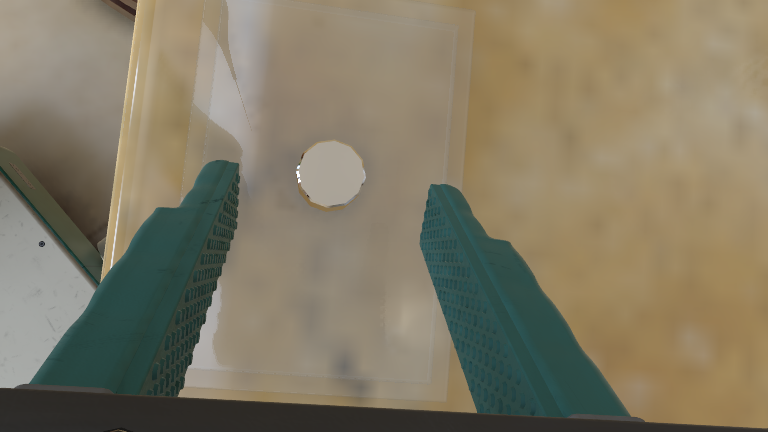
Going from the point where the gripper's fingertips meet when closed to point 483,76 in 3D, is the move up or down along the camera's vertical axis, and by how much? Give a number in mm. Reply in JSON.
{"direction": "up", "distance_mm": 67}

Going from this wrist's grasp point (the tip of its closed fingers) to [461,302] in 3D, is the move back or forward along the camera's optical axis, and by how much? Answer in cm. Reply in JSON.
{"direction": "back", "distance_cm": 5.5}

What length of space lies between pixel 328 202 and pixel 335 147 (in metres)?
0.022

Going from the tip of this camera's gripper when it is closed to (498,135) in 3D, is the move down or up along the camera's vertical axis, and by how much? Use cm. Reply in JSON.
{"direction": "up", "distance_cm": 3.7}

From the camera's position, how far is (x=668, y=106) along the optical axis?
0.313 metres

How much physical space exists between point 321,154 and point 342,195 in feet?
0.061

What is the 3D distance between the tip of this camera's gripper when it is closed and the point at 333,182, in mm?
31

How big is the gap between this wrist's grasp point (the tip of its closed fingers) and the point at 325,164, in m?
0.034

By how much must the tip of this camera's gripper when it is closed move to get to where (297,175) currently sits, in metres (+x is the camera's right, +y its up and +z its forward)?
(-0.017, 0.012, 0.028)

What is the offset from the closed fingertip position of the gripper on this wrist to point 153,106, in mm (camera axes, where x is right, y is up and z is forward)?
(-89, 47, 66)

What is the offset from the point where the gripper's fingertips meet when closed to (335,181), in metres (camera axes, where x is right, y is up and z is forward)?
(-0.002, 0.010, 0.029)

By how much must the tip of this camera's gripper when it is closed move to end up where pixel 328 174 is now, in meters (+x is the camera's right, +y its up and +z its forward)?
(-0.004, 0.013, 0.029)

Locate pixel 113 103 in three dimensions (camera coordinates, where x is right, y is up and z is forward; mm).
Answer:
(-504, 210, 1102)

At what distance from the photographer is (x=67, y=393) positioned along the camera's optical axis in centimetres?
7.3

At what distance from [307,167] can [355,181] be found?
0.020 meters

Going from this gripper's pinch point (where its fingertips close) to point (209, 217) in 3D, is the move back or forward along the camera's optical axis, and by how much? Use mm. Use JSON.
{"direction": "back", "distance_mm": 54}

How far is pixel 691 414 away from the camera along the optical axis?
11.79 inches

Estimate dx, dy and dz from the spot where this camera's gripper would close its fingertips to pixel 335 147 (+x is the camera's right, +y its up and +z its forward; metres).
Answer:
(-0.002, 0.024, 0.031)

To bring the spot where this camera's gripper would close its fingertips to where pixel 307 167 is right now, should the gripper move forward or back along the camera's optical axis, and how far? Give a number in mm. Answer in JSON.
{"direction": "forward", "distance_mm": 28}

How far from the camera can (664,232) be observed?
1.004ft
